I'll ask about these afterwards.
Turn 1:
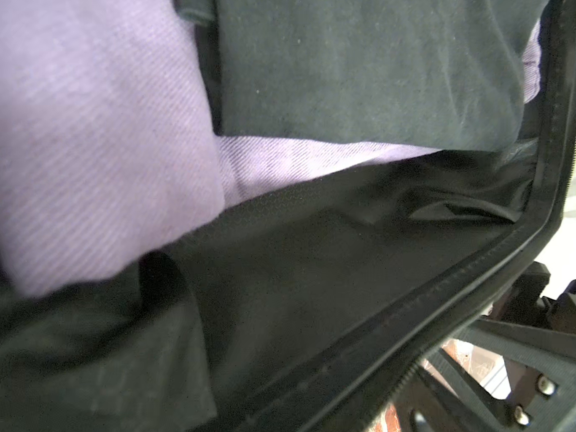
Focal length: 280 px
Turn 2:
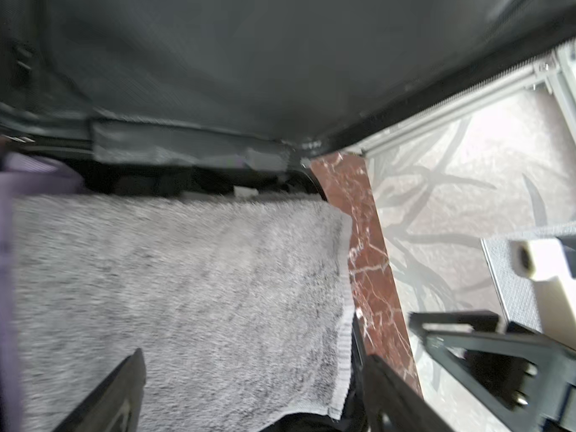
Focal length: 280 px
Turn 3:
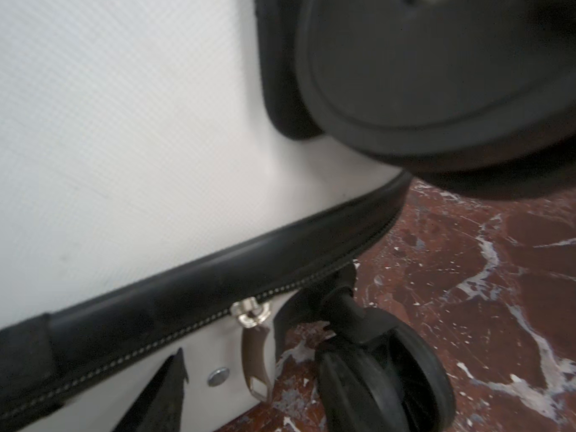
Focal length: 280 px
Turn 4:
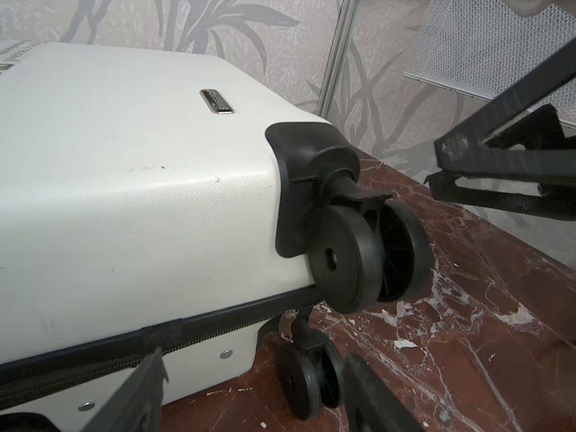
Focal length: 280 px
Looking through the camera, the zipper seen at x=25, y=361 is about 5.7 inches away.
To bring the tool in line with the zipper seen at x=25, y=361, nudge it left.
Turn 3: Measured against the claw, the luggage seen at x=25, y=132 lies left.
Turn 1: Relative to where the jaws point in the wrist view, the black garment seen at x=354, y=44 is 3.6 inches up.
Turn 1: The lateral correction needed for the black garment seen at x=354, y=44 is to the right.
